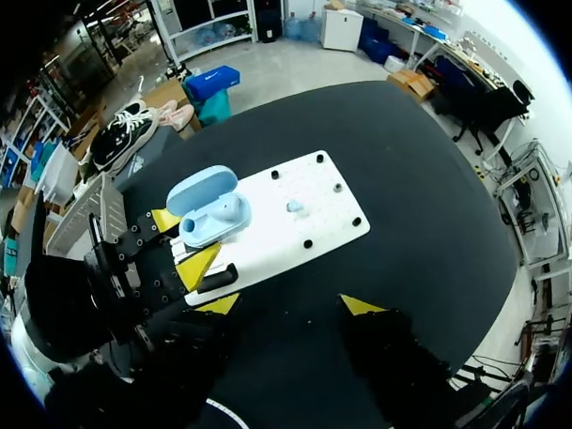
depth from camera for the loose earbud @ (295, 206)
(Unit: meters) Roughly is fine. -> 0.26
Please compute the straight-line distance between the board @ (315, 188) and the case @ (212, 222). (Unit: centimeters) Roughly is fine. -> 21
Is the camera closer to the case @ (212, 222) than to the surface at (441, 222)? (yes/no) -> Yes
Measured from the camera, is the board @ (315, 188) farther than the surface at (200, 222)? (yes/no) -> Yes
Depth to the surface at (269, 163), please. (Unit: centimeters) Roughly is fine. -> 33
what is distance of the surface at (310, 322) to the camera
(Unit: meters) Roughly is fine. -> 0.24
